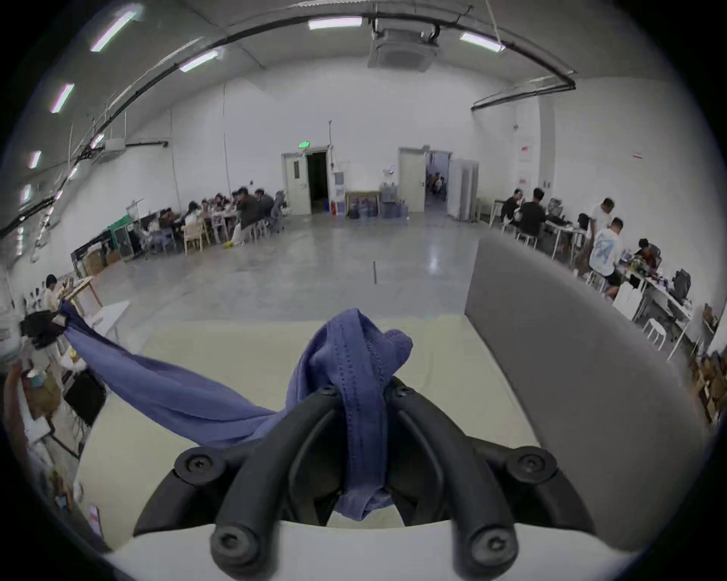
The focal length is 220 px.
- pixel (253, 130) depth estimate (centimeters): 486
- pixel (429, 252)/pixel (267, 123) farther from lens: pixel (267, 123)
- range to pixel (405, 115) (centimeters): 497
- distance from camera to pixel (223, 265) (centimeters): 319
- depth at pixel (329, 165) (centimeters): 568
- true distance pixel (405, 115) to pixel (223, 265) (centimeters): 628
